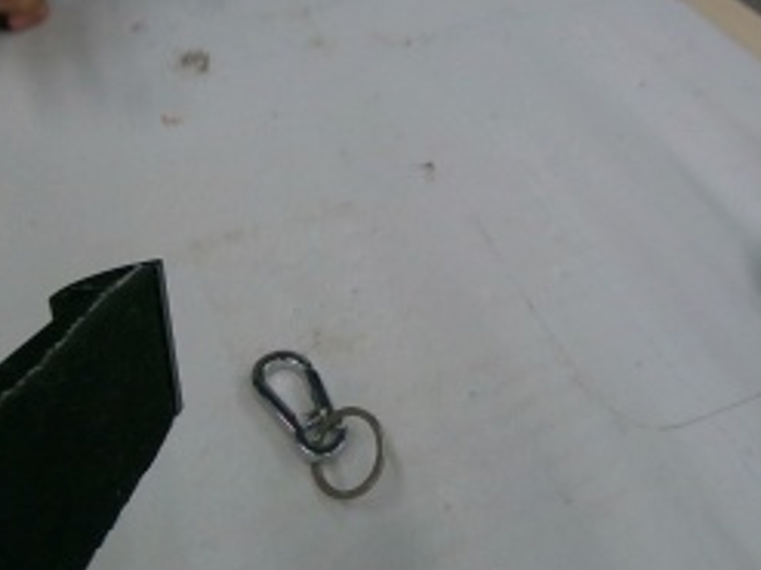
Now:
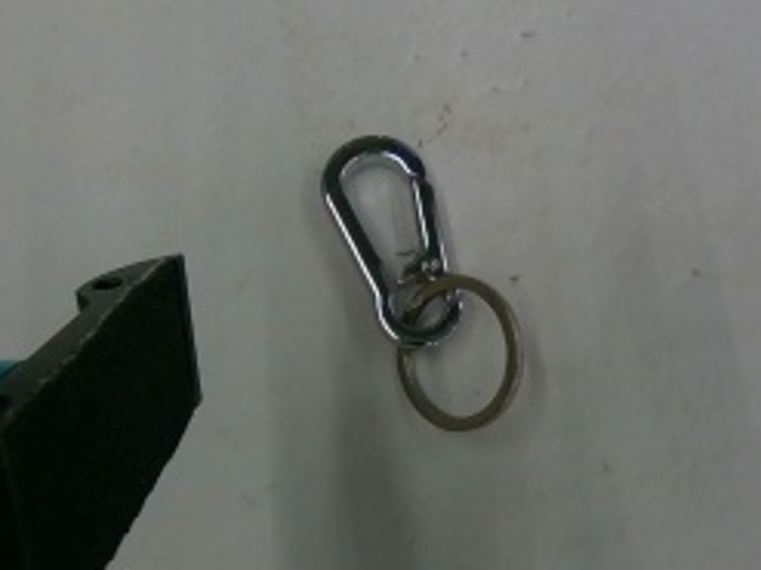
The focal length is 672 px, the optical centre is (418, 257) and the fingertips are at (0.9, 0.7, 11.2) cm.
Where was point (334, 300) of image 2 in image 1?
[266, 448]
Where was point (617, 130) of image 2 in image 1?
[414, 329]
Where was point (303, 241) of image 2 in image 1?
[241, 418]
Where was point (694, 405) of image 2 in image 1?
[488, 461]
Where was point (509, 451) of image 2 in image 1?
[391, 510]
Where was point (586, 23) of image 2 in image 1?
[386, 280]
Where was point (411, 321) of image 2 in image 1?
[317, 444]
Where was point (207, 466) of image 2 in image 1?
[194, 568]
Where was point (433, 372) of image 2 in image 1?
[334, 473]
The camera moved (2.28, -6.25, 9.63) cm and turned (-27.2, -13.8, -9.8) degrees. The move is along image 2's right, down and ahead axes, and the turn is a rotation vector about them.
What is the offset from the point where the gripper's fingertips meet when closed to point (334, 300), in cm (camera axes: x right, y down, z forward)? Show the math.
Same point in image 1: (266, 448)
Lens distortion: small
With the camera's turn undone = (266, 448) rotated by (27.2, 13.8, 9.8) degrees = (432, 108)
Disparity in y = 108 - 300 = -192 px
Pixels from centre = 108 - 257 = -149 px
Depth = (focal length · move down - pixels from centre · move ahead) / disparity = (672 · (-6.25) - (-149) · 9.63) / (-192) = (-4200 - (-1434.87)) / (-192) = -2765.13 / (-192) = 14.4 cm
Right of the camera = (x - centre x) · depth / focal length = (334 - 418) · 14.4 / 672 = -1.8 cm
Down from the camera = (y - centre y) · depth / focal length = (300 - 257) · 14.4 / 672 = 0.9 cm
Offset = (right, down, depth) - fingertips = (-1.8, 0.9, 14.4) - (0.9, 0.7, 11.2) = (-2.7, 0.2, 3.2) cm
Between the fingers? no
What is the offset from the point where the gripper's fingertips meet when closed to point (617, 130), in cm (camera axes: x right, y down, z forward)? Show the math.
Same point in image 1: (414, 329)
Lens distortion: small
With the camera's turn undone = (414, 329) rotated by (27.2, 13.8, 9.8) degrees = (603, 9)
Disparity in y = 9 - 130 = -121 px
Pixels from centre = 9 - 257 = -248 px
Depth = (focal length · move down - pixels from centre · move ahead) / disparity = (672 · (-6.25) - (-248) · 9.63) / (-121) = (-4200 - (-2388.24)) / (-121) = -1811.76 / (-121) = 15.0 cm
Right of the camera = (x - centre x) · depth / focal length = (617 - 418) · 15.0 / 672 = 4.4 cm
Down from the camera = (y - centre y) · depth / focal length = (130 - 257) · 15.0 / 672 = -2.8 cm
Offset = (right, down, depth) - fingertips = (4.4, -2.8, 15.0) - (0.9, 0.7, 11.2) = (3.5, -3.5, 3.8) cm
Between the fingers? no
